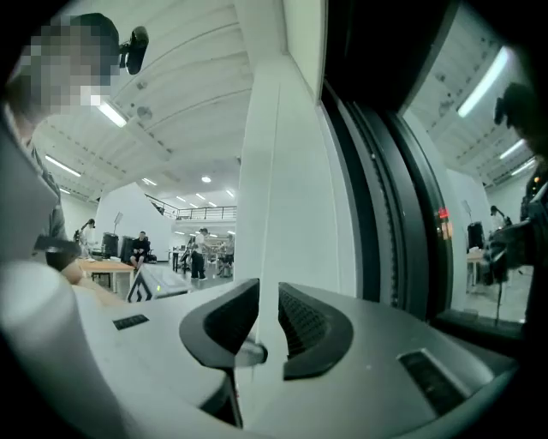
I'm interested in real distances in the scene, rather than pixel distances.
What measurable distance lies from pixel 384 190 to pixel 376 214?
45 mm

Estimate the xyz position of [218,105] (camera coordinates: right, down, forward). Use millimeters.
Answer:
(-591, -1268, 1118)

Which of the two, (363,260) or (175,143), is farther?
(175,143)

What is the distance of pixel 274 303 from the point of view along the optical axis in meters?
0.229

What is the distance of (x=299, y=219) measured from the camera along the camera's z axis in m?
0.257

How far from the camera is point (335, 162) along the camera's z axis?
265 mm

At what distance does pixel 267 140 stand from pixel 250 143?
4.8cm

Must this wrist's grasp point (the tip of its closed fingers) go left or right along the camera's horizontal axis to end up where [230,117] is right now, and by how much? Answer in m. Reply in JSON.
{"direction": "left", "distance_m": 0.483}

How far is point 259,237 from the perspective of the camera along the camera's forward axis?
26.5 centimetres

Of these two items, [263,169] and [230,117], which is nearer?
[263,169]

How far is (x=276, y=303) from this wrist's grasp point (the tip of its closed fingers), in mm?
166

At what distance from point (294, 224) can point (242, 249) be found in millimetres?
119

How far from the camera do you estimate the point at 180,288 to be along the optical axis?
150mm

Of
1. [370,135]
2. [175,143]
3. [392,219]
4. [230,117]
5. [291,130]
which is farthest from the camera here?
[175,143]

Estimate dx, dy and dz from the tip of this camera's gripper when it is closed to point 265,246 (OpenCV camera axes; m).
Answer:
(-0.005, 0.003, 0.152)

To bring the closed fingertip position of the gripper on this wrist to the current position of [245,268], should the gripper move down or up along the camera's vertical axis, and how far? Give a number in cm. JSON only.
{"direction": "down", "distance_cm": 5.0}

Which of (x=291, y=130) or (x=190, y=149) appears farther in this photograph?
(x=190, y=149)

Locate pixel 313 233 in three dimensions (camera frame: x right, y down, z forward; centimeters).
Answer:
(8.3, 2.9, 24.6)

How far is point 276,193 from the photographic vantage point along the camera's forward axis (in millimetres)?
279

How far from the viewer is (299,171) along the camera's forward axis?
281mm

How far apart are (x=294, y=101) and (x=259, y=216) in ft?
1.319

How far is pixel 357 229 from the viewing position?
0.216 meters

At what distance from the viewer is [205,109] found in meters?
1.133

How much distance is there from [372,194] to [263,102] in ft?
1.489

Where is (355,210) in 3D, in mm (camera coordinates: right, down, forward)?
(161, -16, 221)

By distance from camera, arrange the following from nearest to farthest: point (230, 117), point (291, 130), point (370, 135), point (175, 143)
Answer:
point (370, 135)
point (291, 130)
point (230, 117)
point (175, 143)

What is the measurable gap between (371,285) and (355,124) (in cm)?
32.5
